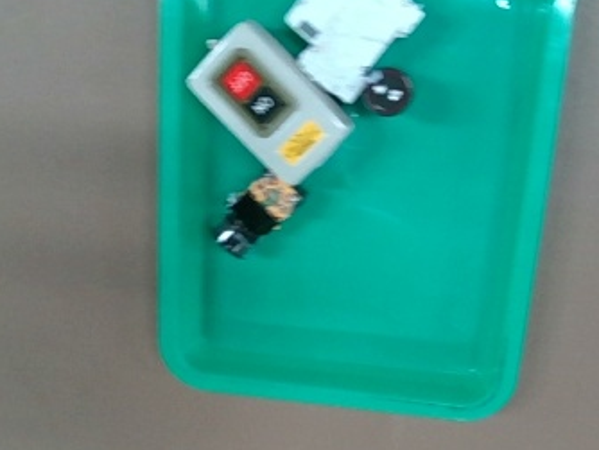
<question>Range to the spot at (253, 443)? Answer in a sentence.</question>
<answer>It's roughly 56.3 cm from the lens.</answer>
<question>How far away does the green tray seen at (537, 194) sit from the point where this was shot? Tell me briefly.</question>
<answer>Roughly 45.2 cm from the viewpoint.</answer>
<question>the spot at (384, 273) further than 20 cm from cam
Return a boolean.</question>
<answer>True</answer>
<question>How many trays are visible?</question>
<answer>There is one tray.</answer>
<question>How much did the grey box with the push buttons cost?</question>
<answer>Can't tell from the photo.</answer>
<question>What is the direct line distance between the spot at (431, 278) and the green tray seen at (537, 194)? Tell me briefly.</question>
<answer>Estimated: 9.9 cm.</answer>
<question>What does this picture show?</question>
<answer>A green tray on a brownish surface holds a few electrical-looking parts, including a grey push-button box, a white piece, a round black item and a small black component with an orange-tan end.</answer>
